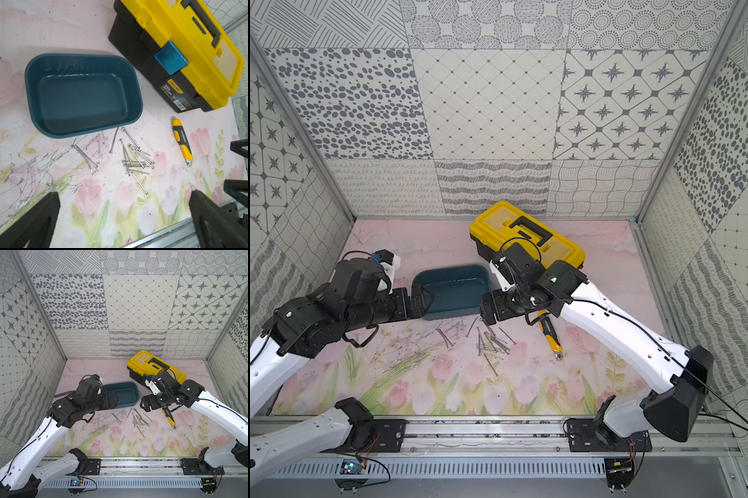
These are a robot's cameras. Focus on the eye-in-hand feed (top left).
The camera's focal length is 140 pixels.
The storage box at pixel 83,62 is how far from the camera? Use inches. Approximately 13.0 inches.
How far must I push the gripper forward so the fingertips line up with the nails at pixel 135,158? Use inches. Approx. 9.6 inches.
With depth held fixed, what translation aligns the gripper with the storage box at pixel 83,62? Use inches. That's 3.8 inches left and 2.1 inches up.
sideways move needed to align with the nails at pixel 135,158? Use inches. About 1.2 inches right, I think.
